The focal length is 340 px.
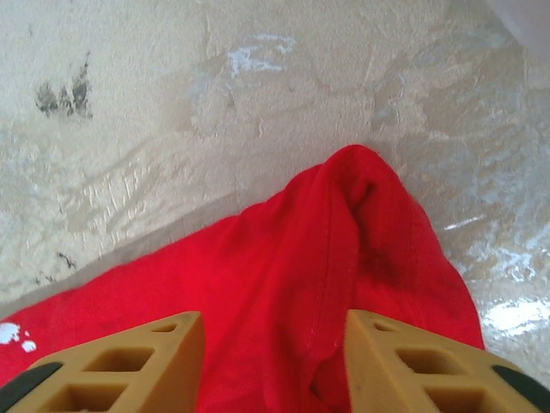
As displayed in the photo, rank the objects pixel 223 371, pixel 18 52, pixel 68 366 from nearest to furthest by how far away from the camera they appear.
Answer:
pixel 68 366
pixel 223 371
pixel 18 52

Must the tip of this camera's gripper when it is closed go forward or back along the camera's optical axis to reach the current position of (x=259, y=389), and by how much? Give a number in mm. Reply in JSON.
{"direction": "forward", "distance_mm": 22}

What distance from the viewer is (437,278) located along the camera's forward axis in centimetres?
9.9

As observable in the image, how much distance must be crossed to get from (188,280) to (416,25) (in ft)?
0.373

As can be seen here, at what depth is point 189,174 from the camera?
0.132m

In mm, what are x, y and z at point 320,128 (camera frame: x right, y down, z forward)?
(16, -26, 115)

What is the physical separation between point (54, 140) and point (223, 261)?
9.6 centimetres

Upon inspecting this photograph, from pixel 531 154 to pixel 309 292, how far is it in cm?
7.8

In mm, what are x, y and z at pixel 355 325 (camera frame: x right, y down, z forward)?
(21, 30, 85)

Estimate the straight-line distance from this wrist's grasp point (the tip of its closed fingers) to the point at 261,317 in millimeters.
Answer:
20

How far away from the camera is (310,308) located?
10.6 cm

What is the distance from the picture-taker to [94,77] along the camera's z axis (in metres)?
0.136

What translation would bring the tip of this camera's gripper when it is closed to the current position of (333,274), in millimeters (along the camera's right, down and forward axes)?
(18, -12, 9)

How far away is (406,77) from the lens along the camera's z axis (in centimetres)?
10.4

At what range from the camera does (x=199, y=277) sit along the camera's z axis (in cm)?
12.5

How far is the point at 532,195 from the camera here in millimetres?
101

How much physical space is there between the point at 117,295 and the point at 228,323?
51mm

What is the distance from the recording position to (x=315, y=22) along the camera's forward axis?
4.27 inches

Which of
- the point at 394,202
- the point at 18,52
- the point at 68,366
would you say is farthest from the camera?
the point at 18,52

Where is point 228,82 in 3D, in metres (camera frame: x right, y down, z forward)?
(-0.016, -0.044, 0.121)

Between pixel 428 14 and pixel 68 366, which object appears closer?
pixel 68 366

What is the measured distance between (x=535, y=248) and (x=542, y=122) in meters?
0.038

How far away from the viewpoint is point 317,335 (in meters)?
0.108

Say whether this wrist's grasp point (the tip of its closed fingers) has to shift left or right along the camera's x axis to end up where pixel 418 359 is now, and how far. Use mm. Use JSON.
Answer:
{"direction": "right", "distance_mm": 31}

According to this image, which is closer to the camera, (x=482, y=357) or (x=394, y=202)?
(x=482, y=357)

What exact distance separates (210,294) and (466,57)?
0.113 m

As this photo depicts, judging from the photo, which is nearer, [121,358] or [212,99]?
[121,358]
